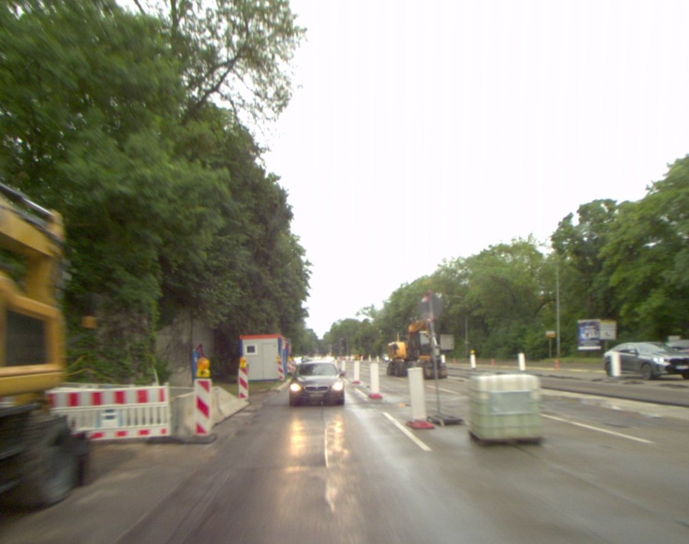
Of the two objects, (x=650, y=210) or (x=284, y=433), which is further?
(x=650, y=210)

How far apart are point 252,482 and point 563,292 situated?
227 feet

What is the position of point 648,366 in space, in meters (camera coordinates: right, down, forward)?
(13.25, 4.23, 24.77)

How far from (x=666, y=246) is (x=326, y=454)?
40.5 meters

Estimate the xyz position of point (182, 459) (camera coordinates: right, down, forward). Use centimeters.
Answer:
(-274, 317, 905)

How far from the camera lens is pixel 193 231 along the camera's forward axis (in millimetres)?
18006

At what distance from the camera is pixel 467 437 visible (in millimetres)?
11136

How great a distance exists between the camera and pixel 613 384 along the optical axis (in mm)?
23250

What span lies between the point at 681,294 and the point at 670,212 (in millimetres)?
7468

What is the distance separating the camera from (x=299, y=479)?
24.0 ft

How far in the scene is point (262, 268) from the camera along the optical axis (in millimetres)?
39965

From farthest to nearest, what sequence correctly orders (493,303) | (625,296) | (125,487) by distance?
(493,303), (625,296), (125,487)

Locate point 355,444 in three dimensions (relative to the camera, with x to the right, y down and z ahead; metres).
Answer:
(0.22, 3.40, 10.69)

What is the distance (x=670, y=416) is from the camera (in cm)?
1378

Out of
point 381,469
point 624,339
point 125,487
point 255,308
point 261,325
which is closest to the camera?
point 125,487

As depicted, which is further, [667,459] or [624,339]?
[624,339]

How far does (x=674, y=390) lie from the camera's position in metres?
19.8

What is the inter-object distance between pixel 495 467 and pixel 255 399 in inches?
599

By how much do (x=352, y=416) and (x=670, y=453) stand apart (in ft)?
28.0

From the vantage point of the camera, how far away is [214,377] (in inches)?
1377

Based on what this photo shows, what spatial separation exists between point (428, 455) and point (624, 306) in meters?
51.3

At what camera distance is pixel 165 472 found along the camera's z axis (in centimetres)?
791
